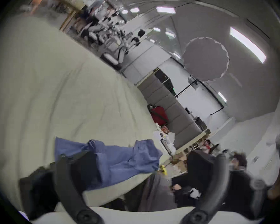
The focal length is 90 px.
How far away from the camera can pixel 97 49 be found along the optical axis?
8.837ft

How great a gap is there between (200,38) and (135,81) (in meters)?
2.417

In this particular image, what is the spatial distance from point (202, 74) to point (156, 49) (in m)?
2.448

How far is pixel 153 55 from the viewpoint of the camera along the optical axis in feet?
9.339

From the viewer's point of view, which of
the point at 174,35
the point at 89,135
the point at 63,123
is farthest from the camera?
the point at 174,35

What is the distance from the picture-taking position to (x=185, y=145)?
0.898m

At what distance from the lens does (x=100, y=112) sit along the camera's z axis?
378mm

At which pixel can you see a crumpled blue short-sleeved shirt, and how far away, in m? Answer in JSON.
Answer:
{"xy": [121, 159], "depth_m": 0.281}

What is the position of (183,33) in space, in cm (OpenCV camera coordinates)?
(323.2, -586.8, 453.4)

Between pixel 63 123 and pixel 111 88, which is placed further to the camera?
pixel 111 88

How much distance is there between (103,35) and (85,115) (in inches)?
206.08

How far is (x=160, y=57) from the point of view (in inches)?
106.10

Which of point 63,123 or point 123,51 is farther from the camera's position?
point 123,51

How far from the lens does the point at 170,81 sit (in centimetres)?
432.8

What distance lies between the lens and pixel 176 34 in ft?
17.517

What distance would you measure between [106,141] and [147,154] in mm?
175

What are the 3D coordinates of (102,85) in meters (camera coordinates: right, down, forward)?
(-0.245, -0.168, 0.540)

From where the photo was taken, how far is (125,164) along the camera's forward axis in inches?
10.94
